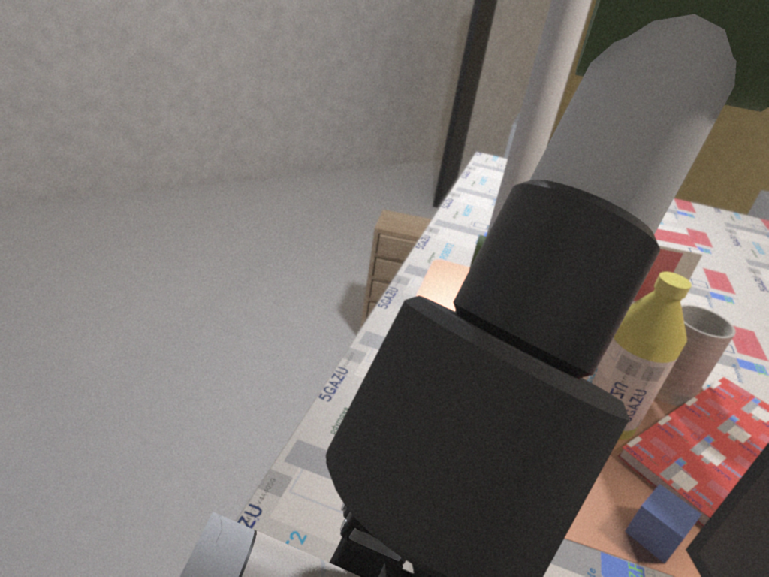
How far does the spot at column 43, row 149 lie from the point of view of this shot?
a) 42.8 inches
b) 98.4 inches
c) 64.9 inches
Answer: b
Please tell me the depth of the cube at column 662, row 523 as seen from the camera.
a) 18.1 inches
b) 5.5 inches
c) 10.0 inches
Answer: a
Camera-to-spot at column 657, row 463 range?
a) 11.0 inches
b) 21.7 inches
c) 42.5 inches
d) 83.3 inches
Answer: b
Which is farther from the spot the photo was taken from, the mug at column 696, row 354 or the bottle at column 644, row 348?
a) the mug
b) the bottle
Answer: a
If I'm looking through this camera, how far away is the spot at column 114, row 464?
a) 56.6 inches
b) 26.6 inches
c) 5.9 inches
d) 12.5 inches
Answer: a
